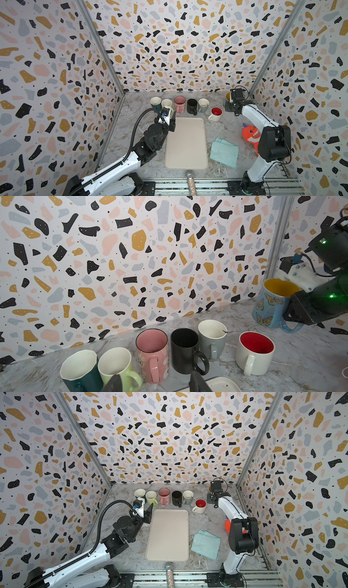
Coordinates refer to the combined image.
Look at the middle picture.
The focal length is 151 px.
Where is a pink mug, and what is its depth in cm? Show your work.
Position in the image: (152, 353)
Edge pixels: (151, 328), (153, 383)
Size in pixels = √((153 - 151)² + (383 - 328)²) = 55 px
Real size ≈ 13.8 cm
Distance = focal length × real size / size in pixels = 151 × 13.8 / 55 = 37.9 cm
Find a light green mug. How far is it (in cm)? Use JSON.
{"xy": [115, 362], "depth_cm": 41.9}
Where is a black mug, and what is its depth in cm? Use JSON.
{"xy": [185, 348], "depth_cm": 40.5}
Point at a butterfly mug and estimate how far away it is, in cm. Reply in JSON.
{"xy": [270, 304], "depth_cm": 40.4}
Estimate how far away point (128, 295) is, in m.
0.600
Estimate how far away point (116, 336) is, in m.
0.610
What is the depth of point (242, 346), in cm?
41.3
